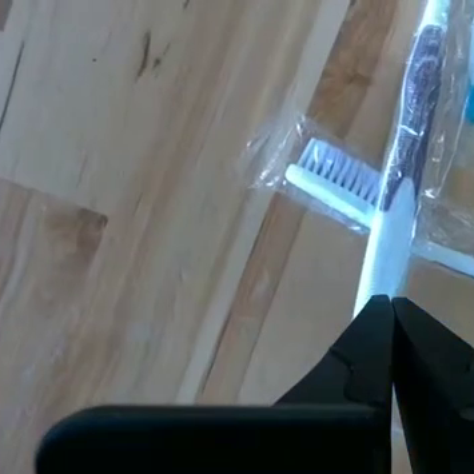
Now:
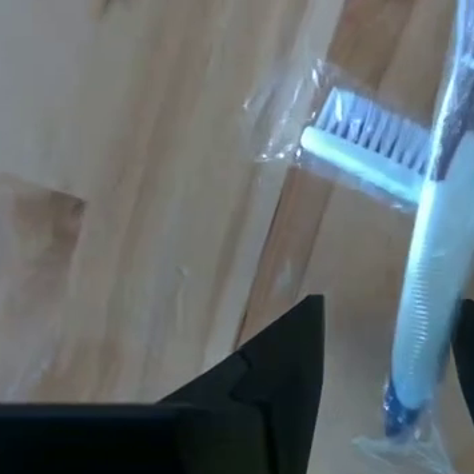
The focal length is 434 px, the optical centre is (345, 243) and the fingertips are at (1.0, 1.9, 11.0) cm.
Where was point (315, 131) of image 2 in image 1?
[297, 168]
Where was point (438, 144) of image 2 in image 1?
[385, 185]
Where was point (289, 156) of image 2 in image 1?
[276, 185]
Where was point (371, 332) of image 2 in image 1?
[328, 329]
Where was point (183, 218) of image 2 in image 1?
[187, 232]
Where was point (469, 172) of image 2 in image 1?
[406, 207]
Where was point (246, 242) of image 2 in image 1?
[235, 253]
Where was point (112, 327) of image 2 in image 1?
[119, 321]
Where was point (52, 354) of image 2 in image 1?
[66, 342]
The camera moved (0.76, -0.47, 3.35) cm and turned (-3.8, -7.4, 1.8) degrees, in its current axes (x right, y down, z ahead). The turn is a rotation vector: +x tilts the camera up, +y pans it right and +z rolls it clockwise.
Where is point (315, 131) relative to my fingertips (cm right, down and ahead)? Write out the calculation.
In image 1: (297, 168)
Lens distortion: small
Without the rotation = (297, 168) rotated by (3.8, 7.4, -1.8) degrees = (350, 139)
Shift in x = 350 - 315 = 35 px
Pixels from centre = 350 - 345 = 5 px
Depth = (focal length * move right - pixels from centre * move ahead) / shift = (434 * 0.76 - 5 * 3.35) / 35 = (329.84 - 16.75) / 35 = 313.09 / 35 = 8.9 cm
Right of the camera = (x - centre x) * depth / focal length = (315 - 345) * 8.9 / 434 = -0.6 cm
Down from the camera = (y - centre y) * depth / focal length = (131 - 243) * 8.9 / 434 = -2.3 cm
Offset = (right, down, depth) - fingertips = (-0.6, -2.3, 8.9) - (1.0, 1.9, 11.0) = (-1.6, -4.2, -2.1) cm
Would closing now pinch that exact spot? no
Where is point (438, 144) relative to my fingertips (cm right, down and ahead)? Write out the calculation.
In image 1: (385, 185)
Lens distortion: small, but there's too little parallax to triangulate reliably
Depth by eye ≈ 9.1 cm
Right of the camera = (x - centre x) * depth / focal length = (438 - 345) * 9.1 / 434 = 1.9 cm
Down from the camera = (y - centre y) * depth / focal length = (144 - 243) * 9.1 / 434 = -2.1 cm
Offset = (right, down, depth) - fingertips = (1.9, -2.1, 9.1) - (1.0, 1.9, 11.0) = (0.9, -4.0, -1.9) cm
Would closing now pinch that exact spot? no
